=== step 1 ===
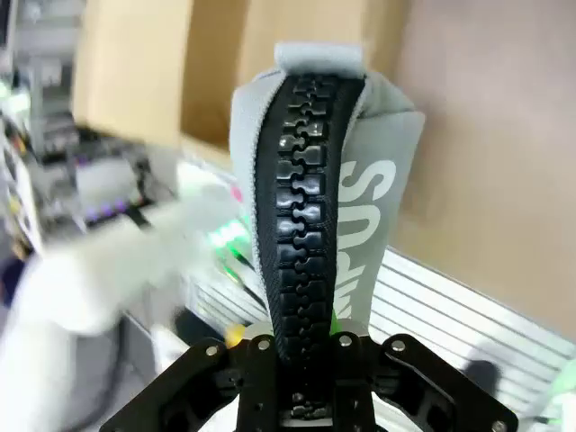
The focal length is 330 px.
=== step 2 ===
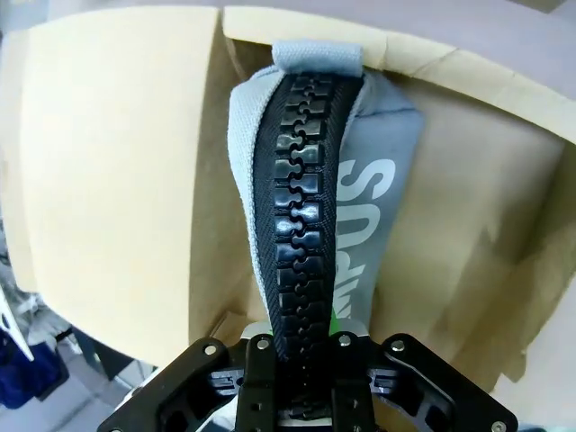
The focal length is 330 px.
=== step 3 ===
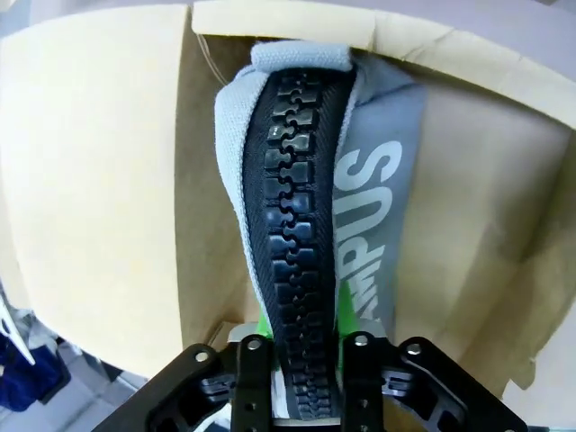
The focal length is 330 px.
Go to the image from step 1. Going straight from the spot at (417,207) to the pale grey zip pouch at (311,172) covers 247 mm.
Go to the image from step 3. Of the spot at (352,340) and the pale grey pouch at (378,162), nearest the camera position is the spot at (352,340).
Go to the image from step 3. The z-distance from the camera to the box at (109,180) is 150 mm.
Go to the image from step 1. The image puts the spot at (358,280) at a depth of 154 mm.
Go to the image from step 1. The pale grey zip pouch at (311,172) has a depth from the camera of 85 mm.
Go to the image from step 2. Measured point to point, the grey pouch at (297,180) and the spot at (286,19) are 71 mm apart.
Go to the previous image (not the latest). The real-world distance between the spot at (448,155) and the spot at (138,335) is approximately 250 mm.
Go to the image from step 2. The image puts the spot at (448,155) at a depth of 182 mm.
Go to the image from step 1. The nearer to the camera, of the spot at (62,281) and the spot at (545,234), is the spot at (545,234).
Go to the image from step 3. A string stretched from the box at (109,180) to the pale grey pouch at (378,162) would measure 131 mm.
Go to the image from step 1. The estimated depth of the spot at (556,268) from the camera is 234 mm.
